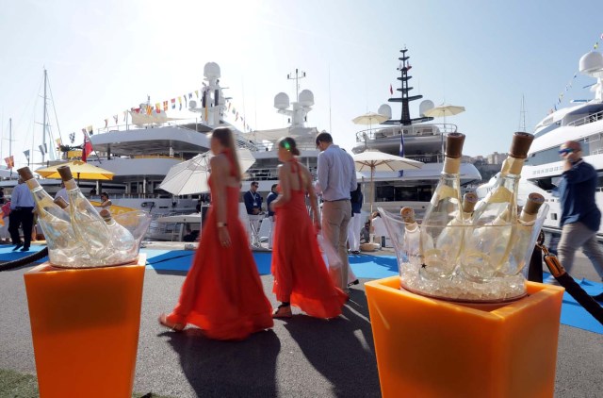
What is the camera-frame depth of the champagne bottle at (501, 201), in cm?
87.4
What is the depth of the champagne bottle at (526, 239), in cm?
89.5
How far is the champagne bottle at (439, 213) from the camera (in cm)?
90.9
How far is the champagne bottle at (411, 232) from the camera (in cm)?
97.1
